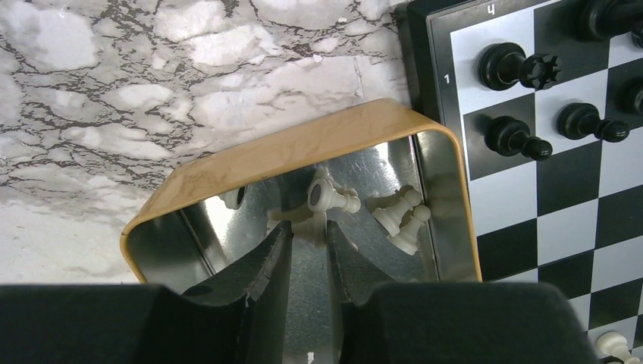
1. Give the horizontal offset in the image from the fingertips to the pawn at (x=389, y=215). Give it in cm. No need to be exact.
4 centimetres right
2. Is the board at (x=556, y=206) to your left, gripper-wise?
nope
